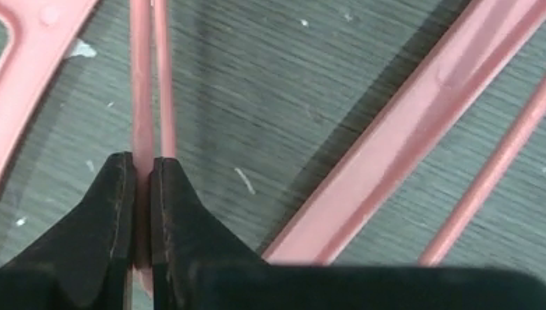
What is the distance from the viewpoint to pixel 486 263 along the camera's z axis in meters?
0.196

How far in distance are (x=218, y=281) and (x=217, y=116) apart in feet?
0.486

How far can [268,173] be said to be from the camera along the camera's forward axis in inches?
7.37

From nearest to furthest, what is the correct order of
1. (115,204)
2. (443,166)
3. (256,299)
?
1. (256,299)
2. (115,204)
3. (443,166)

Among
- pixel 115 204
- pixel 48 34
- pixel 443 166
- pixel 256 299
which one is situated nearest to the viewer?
pixel 256 299

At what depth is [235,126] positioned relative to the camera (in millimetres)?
182

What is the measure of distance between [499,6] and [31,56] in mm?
129

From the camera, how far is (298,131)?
18.3 centimetres

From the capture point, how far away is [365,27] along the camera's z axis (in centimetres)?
17.3

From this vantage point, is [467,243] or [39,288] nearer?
[39,288]

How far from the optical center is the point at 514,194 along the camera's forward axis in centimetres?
18.9

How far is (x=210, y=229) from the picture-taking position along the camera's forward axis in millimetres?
96

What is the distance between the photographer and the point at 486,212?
0.191 meters

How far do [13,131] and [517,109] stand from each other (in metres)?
0.145

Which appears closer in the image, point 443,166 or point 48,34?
point 48,34

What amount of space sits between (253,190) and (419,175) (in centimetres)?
4.8

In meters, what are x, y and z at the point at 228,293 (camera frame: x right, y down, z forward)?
(-0.003, 0.008, 0.035)

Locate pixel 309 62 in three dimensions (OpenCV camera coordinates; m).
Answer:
(0.010, -0.027, 0.176)

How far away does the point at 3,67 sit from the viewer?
166mm

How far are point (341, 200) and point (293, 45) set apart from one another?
47 millimetres

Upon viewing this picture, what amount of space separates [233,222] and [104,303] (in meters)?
0.130

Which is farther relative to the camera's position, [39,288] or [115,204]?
[115,204]

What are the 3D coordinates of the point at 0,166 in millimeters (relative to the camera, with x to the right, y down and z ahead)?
(-84, 4, 177)
